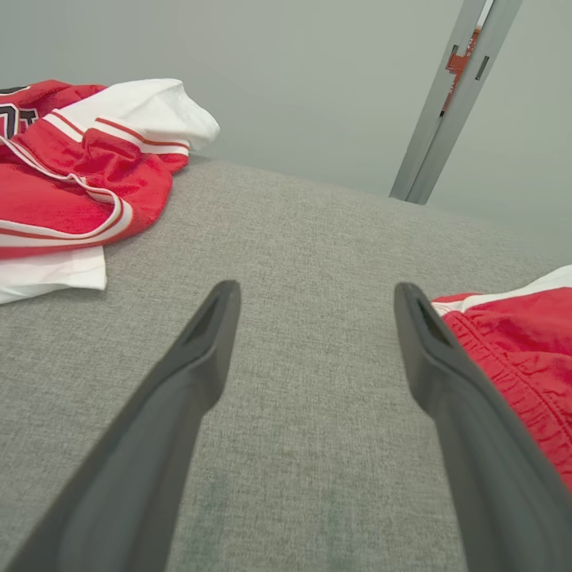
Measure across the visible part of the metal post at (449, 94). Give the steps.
True span ≈ 7.7 cm
Edges: (431, 86), (472, 106)
Span in the image = √((472 - 431)² + (106 - 86)²) = 46 px
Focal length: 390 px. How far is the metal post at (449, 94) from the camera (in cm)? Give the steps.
Depth = focal length × true span / span in the image = 390 × 7.7 / 46 = 65.3 cm
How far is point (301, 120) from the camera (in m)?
0.653
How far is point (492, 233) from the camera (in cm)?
39.5
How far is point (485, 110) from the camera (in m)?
0.632
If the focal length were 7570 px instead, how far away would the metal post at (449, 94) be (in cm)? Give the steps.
Depth = focal length × true span / span in the image = 7570 × 7.7 / 46 = 1267.2 cm
